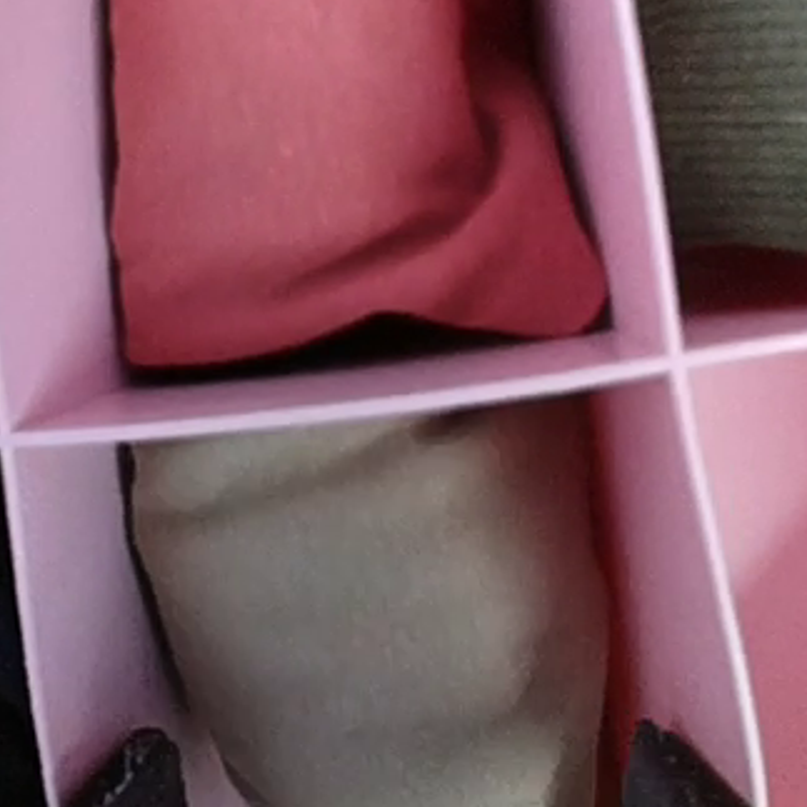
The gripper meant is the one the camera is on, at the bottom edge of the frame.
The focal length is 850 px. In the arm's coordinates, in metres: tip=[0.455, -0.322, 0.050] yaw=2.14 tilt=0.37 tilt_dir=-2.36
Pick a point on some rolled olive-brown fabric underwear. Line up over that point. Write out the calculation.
Rolled olive-brown fabric underwear: pixel (383, 678)
Where the gripper would land: (405, 772)
Offset right in the picture ~ -0.002 m
Offset up in the picture ~ 0.015 m
Picture right, in the arm's axes = (cos(yaw), sin(yaw)) = (cos(2.14), sin(2.14)) = (-0.539, 0.842)
Picture up, in the arm's axes = (-sin(yaw), cos(yaw)) = (-0.842, -0.539)
Move = offset right * picture right + offset up * picture up = -0.002 * (-0.539, 0.842) + 0.015 * (-0.842, -0.539) = (-0.012, -0.010) m
Goal = tip + move = (0.455, -0.322) + (-0.012, -0.010) = (0.443, -0.332) m
Length of the move = sqrt((-0.012)**2 + (-0.010)**2) = 0.016 m
Already lined up (within 0.02 m)? 0.016 < 0.02, so yes
